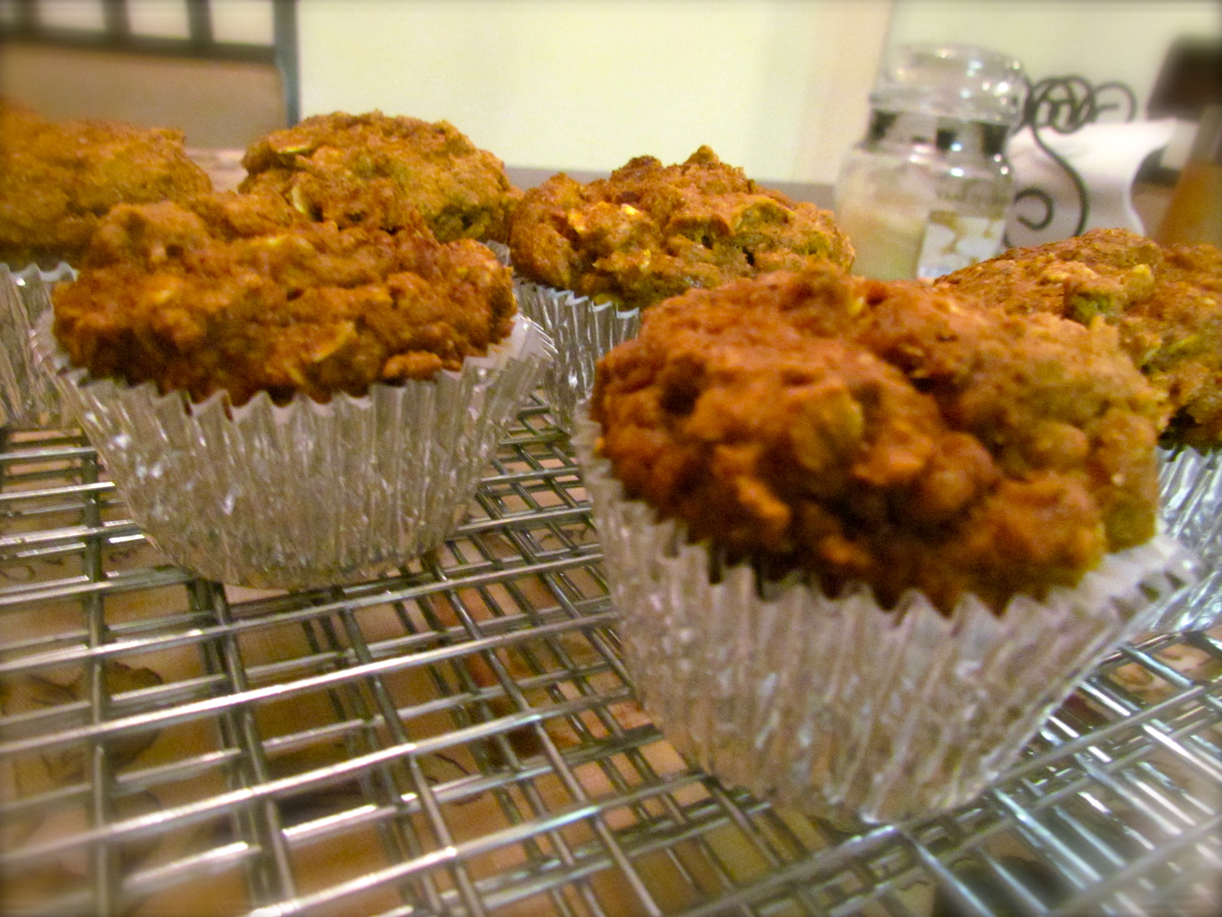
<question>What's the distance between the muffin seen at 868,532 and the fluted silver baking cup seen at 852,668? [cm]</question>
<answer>1.7 cm</answer>
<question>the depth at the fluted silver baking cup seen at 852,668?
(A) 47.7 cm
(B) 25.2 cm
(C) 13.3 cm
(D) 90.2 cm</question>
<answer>(C) 13.3 cm</answer>
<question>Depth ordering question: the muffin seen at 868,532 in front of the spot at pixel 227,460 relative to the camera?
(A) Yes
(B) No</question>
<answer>(A) Yes</answer>
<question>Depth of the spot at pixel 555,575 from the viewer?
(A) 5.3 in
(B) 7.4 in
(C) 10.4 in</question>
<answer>(B) 7.4 in</answer>
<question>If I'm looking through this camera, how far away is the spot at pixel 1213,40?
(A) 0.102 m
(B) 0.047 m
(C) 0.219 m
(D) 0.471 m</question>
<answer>(A) 0.102 m</answer>
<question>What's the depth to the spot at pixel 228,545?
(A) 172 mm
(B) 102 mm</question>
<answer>(A) 172 mm</answer>
